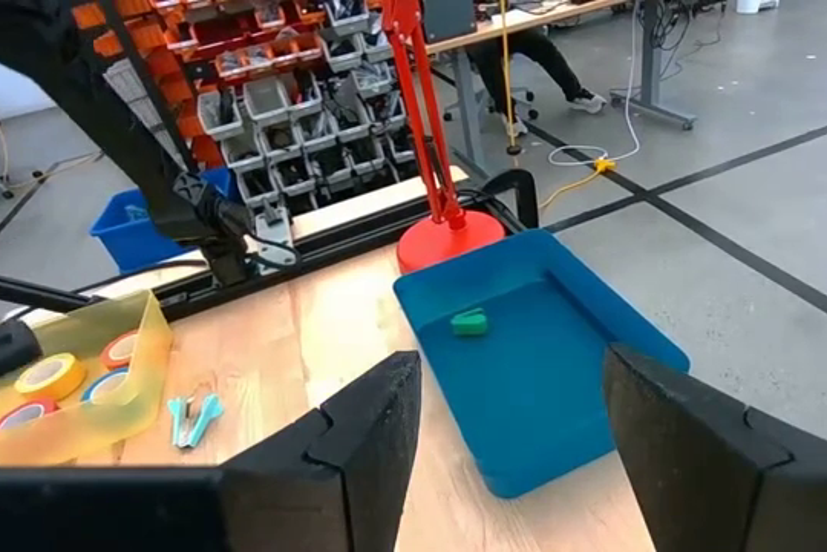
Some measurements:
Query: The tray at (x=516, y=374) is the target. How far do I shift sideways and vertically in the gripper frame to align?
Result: 42 mm to the right; 207 mm down.
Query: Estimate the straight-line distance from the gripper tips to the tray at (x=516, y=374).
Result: 393 mm.
